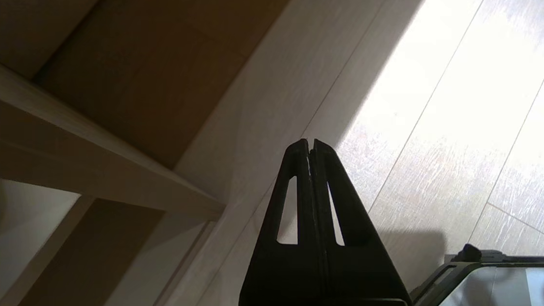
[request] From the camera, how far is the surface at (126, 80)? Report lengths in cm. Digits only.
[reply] 72.5
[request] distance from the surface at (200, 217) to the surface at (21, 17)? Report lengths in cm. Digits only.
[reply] 54.8
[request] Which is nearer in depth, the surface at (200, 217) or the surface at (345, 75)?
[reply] surface at (200, 217)
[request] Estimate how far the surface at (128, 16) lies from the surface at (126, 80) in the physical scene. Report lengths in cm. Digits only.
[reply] 16.5
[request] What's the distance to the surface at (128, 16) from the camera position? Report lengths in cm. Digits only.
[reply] 76.4
